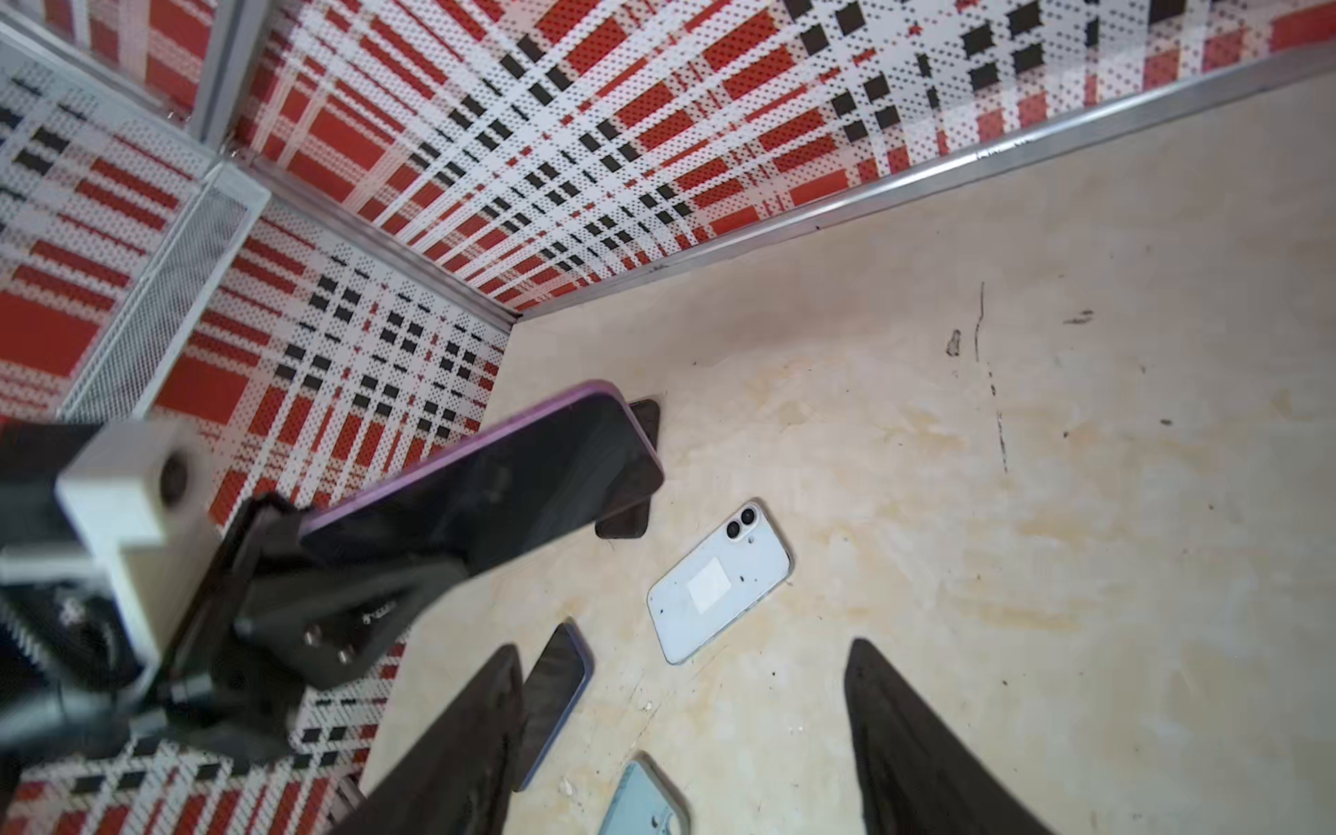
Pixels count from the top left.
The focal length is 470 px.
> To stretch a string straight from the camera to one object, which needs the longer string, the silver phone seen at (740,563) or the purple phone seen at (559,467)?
The silver phone.
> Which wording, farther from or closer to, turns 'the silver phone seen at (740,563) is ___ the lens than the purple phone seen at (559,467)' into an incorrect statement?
Closer to.
